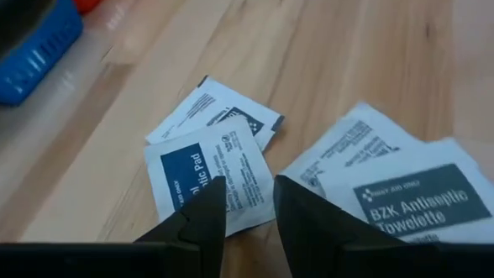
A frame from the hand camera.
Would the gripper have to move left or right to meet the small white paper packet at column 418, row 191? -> right
